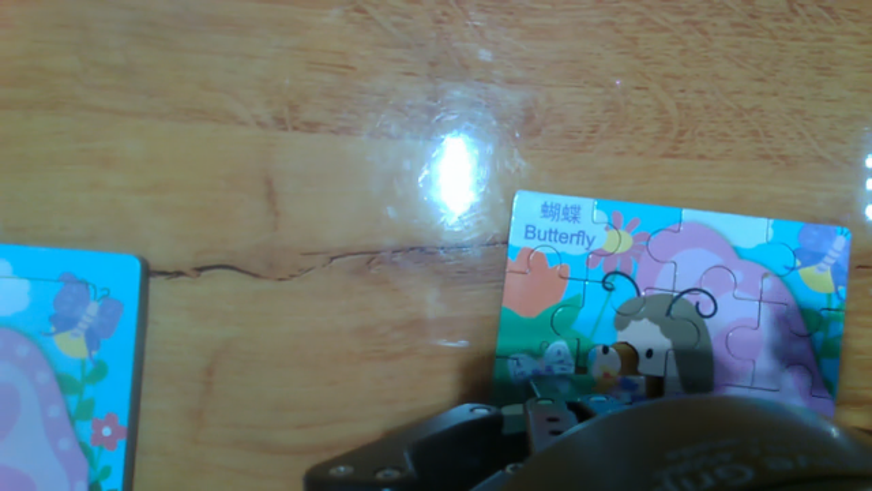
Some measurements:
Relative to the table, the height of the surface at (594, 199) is 0.0 inches.
